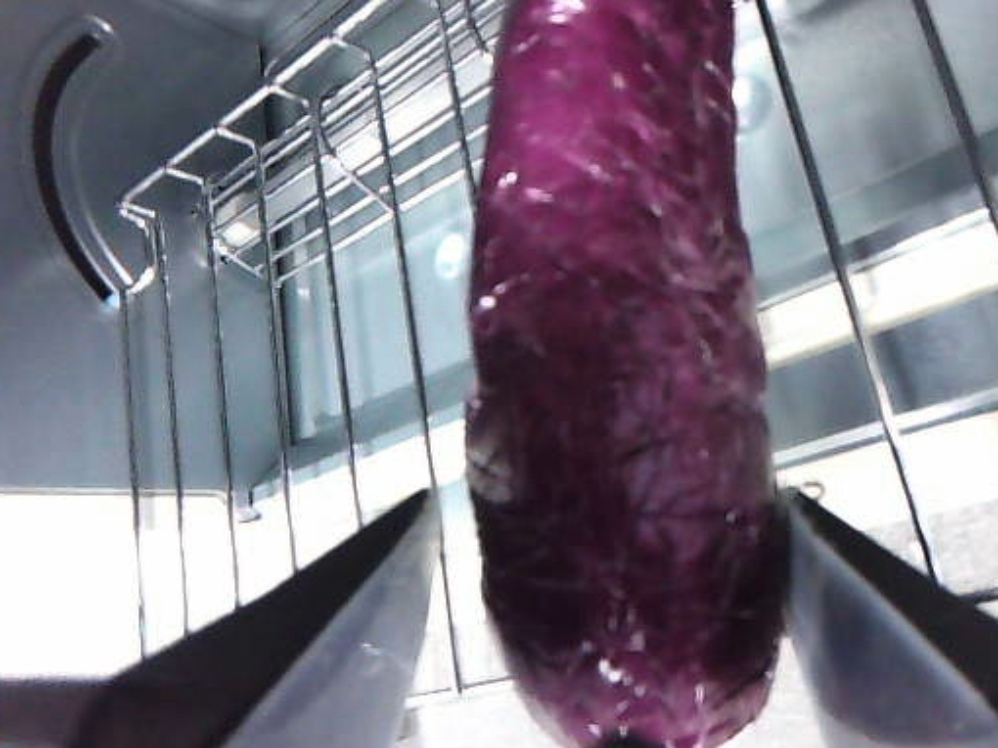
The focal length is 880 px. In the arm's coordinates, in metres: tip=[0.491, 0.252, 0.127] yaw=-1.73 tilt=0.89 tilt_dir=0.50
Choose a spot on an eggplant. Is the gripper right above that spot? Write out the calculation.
Eggplant: at (621, 363)
Spot straight below the gripper: (621, 552)
Gap right in the picture ≈ 0.013 m
Gap up in the picture ≈ 0.021 m
Picture right, in the arm's axes = (cos(yaw), sin(yaw)) = (cos(-1.73), sin(-1.73)) = (-0.159, -0.987)
Picture up, in the arm's axes = (-sin(yaw), cos(yaw)) = (0.987, -0.159)
Move = gap right × picture right + gap up × picture up = 0.013 × (-0.159, -0.987) + 0.021 × (0.987, -0.159) = (0.019, -0.016) m
New position = tip + move = (0.491, 0.252) + (0.019, -0.016) = (0.510, 0.236) m
Distance to move = √(0.019² + (-0.016)²) = 0.025 m
Lined up (within 0.02 m)? 0.025 ≥ 0.02, so no
